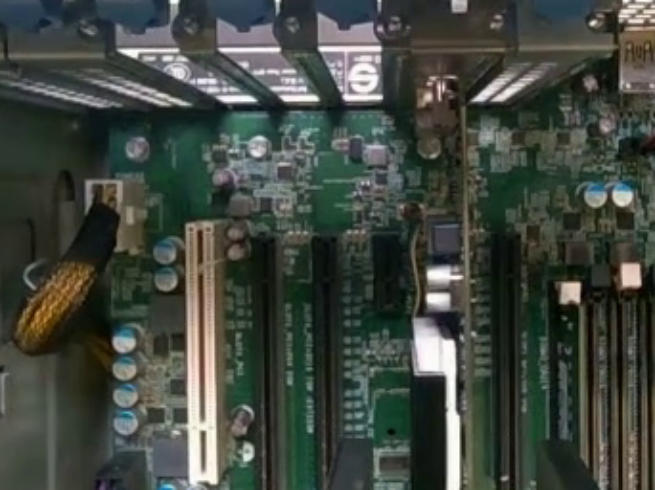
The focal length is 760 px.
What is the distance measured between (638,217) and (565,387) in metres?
0.064

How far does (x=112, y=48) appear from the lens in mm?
155

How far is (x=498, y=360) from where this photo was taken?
10.12 inches

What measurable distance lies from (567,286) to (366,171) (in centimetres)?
7.8

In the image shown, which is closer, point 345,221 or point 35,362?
point 35,362

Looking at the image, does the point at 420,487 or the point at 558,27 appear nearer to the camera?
the point at 558,27

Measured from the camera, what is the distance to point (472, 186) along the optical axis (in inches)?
10.15

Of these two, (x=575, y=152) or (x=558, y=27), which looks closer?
(x=558, y=27)

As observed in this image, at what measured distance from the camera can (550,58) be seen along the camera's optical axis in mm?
156

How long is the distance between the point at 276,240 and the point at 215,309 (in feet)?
0.100

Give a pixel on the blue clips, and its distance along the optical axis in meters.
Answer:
[133,2], 0.141 meters

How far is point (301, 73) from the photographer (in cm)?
18.2

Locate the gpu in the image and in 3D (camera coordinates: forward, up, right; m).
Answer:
[435, 479], at (0.190, -0.058, 0.027)

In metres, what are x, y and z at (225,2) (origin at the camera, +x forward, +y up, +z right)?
(0.139, 0.045, -0.019)

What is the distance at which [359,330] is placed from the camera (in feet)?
0.871

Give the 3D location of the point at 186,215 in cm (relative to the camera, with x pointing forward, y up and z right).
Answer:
(26.6, 1.1, -4.8)

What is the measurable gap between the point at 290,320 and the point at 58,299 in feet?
0.285

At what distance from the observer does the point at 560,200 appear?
25.6 cm

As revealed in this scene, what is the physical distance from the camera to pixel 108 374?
27.8 centimetres
